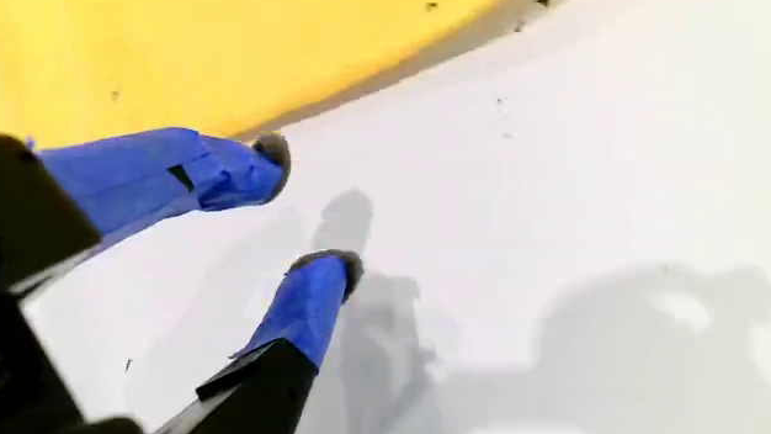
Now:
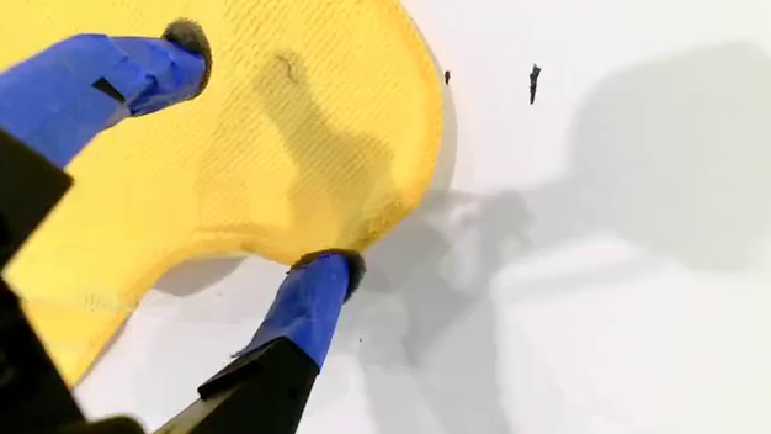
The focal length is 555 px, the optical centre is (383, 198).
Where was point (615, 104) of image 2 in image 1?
out of view
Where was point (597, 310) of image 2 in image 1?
out of view
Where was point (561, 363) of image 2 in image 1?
out of view
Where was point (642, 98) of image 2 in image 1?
out of view
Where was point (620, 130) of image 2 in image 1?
out of view
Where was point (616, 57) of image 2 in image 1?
out of view
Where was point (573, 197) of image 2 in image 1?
out of view
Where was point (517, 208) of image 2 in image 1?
out of view
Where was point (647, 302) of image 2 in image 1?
out of view
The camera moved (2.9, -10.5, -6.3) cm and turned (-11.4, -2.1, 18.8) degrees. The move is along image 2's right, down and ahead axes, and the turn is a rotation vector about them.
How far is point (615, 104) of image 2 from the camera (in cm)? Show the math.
Same point in image 1: out of view, so can't triangulate
Depth by eye ~ 14.4 cm
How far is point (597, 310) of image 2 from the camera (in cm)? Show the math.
Same point in image 1: out of view, so can't triangulate
Depth by eye ~ 15.8 cm
